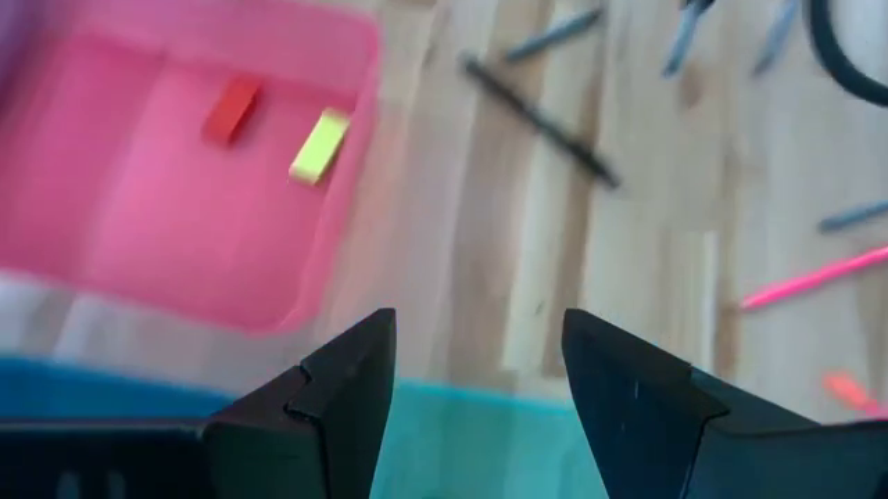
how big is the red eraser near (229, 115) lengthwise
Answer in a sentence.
It measures roughly 51mm.

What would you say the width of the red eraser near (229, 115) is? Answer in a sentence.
It's about 23mm across.

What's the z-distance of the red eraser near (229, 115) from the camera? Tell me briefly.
301mm, roughly.

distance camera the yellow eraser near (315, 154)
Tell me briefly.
Depth: 297mm.

